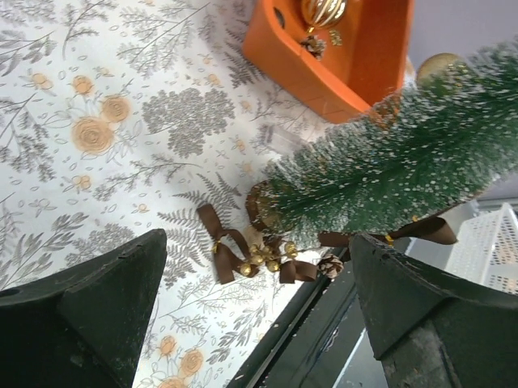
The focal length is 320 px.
> Suppose two copies of the tree slid sideways at the same speed in opposite directions. Which way, right or left, is the one that exits the photo last going?
left
> Could the gripper sweep through the whole left half of the photo and hit the tree?
no
